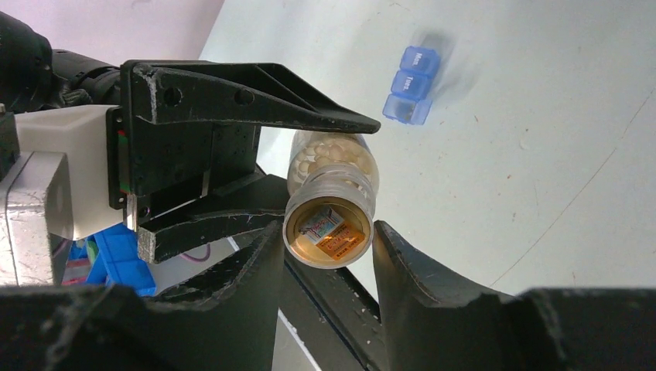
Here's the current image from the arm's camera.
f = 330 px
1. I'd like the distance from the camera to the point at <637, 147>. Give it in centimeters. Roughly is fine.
28 cm.
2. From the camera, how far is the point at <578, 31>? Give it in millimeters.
It's roughly 309 mm from the lens.
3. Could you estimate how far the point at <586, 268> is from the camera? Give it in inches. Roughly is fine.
It's 12 in away.
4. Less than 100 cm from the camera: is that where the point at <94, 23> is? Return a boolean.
true
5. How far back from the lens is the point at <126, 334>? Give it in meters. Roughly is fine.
It's roughly 0.04 m from the lens.
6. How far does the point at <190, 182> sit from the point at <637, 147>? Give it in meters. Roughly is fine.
Looks like 0.35 m.
